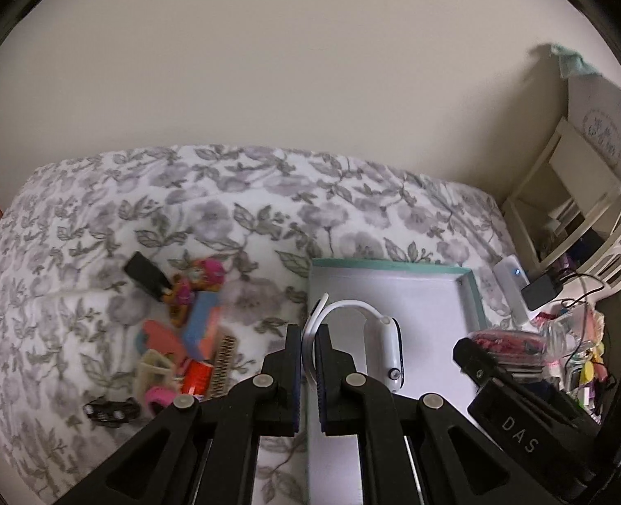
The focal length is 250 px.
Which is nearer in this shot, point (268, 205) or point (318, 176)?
point (268, 205)

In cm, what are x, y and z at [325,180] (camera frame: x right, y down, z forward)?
(2.5, -11.6, 39.5)

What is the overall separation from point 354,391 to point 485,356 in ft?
0.332

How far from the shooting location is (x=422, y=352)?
0.840 ft

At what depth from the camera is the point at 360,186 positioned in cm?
39.9

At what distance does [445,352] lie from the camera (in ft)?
0.847

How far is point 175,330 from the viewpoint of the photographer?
9.33 inches

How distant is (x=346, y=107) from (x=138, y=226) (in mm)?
383

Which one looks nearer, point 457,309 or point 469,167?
point 457,309

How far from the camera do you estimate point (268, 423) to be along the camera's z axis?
63 mm

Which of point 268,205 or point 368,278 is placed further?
point 268,205

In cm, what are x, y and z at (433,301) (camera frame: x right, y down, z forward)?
(15.9, 6.1, 29.5)

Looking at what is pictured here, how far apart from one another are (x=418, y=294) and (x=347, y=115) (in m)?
0.314

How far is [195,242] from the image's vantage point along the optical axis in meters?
0.302

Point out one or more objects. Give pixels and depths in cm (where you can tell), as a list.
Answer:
- smartwatch (370, 333)
- floral bedspread (223, 198): 34.6 cm
- white tray (436, 296): 29.9 cm

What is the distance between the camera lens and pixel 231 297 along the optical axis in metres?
0.268

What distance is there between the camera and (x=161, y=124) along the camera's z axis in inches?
15.28

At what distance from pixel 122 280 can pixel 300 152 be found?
353mm
